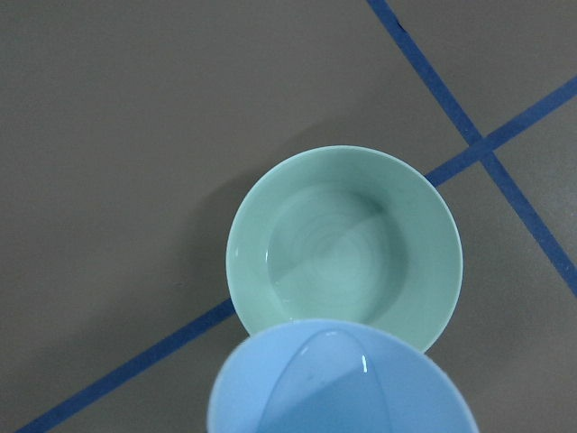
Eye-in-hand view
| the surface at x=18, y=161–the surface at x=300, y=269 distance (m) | 0.199 |
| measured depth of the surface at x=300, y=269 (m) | 0.254 |
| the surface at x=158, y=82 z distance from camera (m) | 0.274 |
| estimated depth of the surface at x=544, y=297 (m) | 0.249 |
